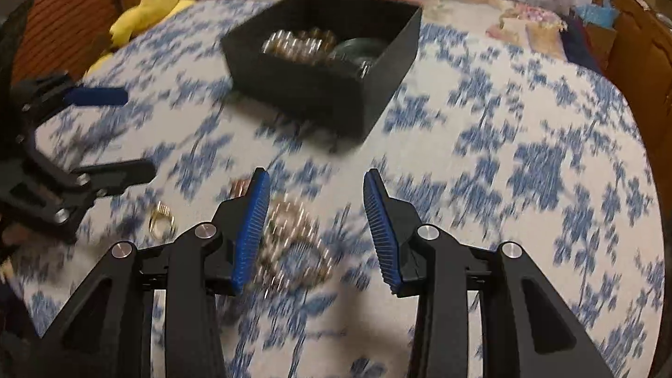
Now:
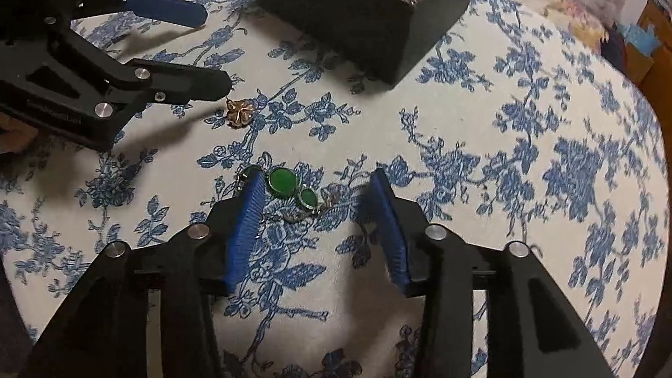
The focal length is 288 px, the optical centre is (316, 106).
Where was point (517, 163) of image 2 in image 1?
[481, 178]
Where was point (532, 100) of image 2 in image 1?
[487, 120]
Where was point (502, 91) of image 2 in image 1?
[458, 121]
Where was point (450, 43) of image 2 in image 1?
[406, 91]
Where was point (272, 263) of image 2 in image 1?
[293, 300]
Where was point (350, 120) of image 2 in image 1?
[332, 177]
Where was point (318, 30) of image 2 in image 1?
[292, 107]
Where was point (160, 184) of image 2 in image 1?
hidden
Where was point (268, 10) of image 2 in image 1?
[245, 93]
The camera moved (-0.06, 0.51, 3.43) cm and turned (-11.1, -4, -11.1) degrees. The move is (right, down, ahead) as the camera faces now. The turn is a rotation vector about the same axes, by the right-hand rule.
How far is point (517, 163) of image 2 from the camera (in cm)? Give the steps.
Same point in image 1: (481, 178)
Lens distortion: too large to triangulate
Depth: about 13.0 cm
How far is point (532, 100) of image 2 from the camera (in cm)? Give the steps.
Same point in image 1: (487, 120)
Lens distortion: too large to triangulate
Depth: about 15.9 cm
